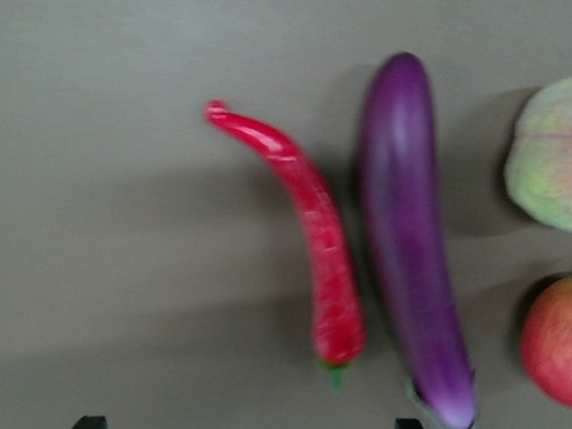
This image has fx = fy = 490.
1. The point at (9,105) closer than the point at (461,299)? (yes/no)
yes
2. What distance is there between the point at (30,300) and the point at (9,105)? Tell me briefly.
~10.7 centimeters
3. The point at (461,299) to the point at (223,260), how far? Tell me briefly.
Approximately 14.8 centimeters.
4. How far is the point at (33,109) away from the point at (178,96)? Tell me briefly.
Approximately 7.4 centimeters.
